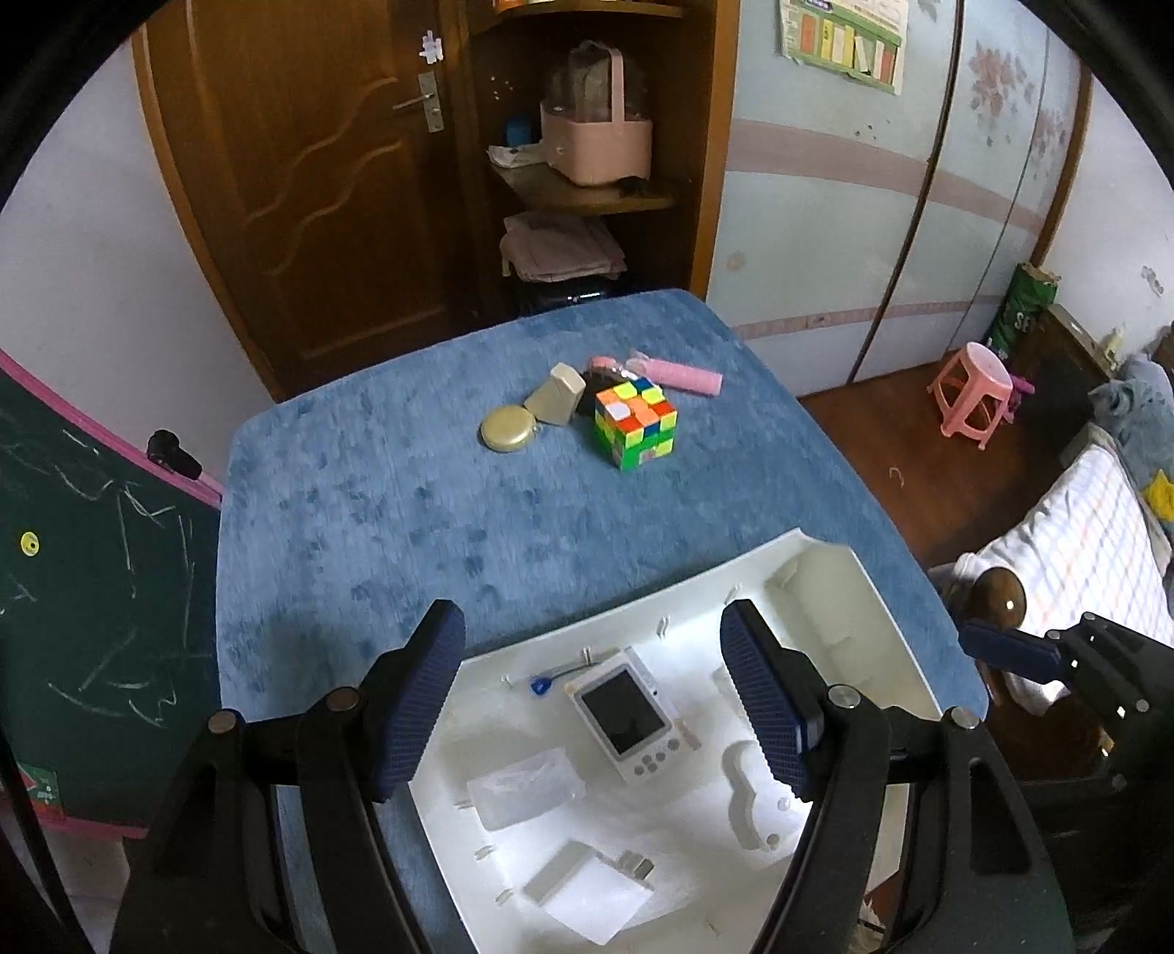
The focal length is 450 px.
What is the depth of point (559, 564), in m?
0.346
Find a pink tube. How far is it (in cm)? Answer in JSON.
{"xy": [703, 385], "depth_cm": 43.7}
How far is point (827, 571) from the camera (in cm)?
28.1
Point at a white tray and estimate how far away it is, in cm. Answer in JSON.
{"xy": [711, 849], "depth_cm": 22.3}
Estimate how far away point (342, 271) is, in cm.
106.2
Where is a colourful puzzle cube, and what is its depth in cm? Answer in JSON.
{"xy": [633, 415], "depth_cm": 36.5}
